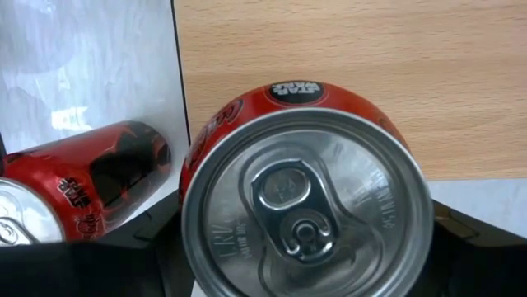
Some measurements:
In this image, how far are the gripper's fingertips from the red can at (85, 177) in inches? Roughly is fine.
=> 4 inches
